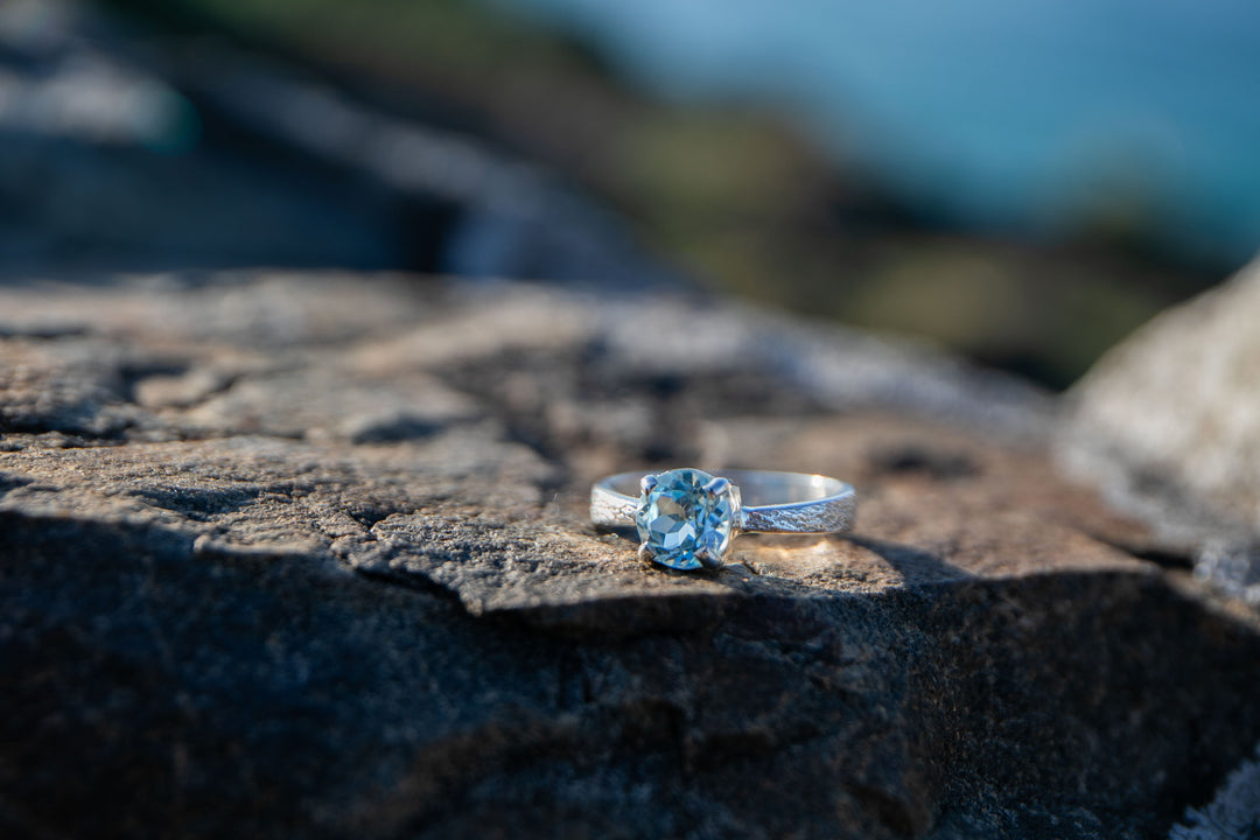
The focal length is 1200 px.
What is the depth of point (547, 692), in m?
0.07
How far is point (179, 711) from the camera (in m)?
0.07
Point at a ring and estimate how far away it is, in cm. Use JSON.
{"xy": [718, 509], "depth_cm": 8.9}
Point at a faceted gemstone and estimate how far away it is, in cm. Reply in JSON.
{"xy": [686, 519], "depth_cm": 8.6}
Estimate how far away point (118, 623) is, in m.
0.07
